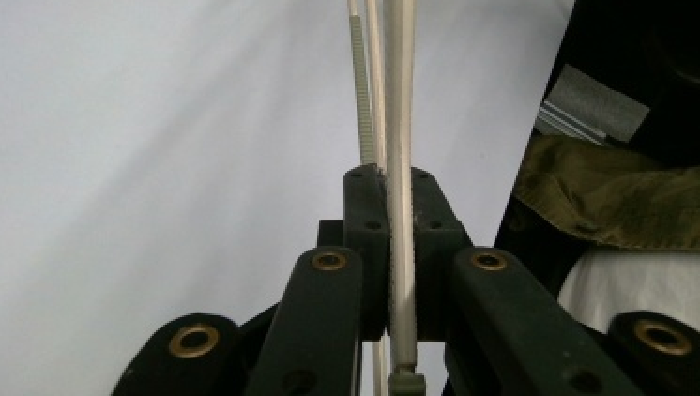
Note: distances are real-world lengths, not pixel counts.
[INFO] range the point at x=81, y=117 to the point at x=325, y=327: 242 mm
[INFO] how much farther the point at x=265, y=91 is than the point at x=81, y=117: 38 mm
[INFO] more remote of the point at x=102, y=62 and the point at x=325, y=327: The point at x=102, y=62
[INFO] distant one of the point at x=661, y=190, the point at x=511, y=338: The point at x=661, y=190
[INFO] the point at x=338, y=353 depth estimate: 55 mm
